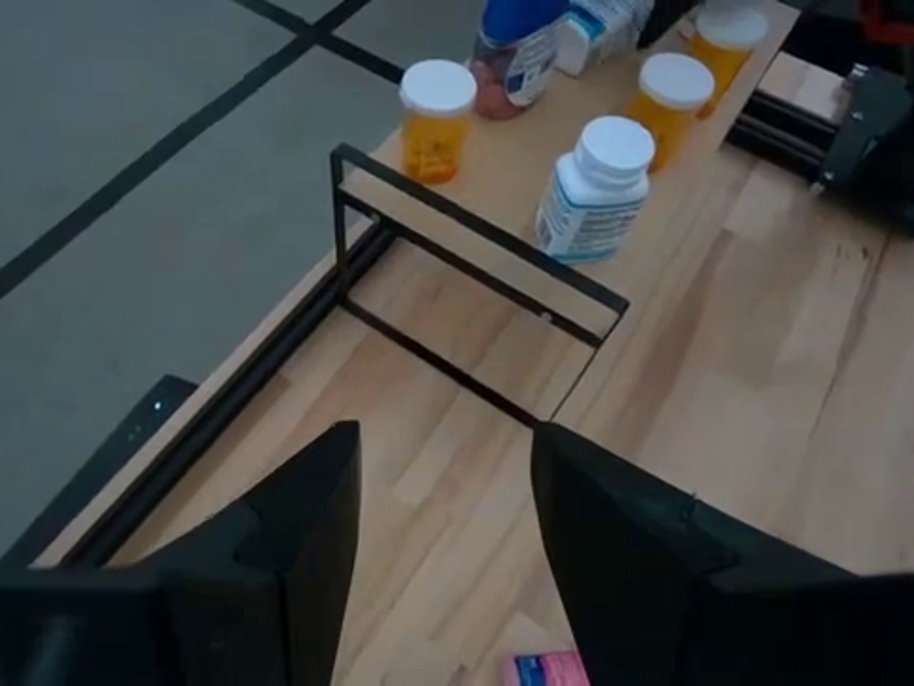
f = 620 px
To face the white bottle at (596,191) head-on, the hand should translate 9.6 cm right and 2.2 cm up.
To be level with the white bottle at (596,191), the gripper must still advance 24.8 cm.
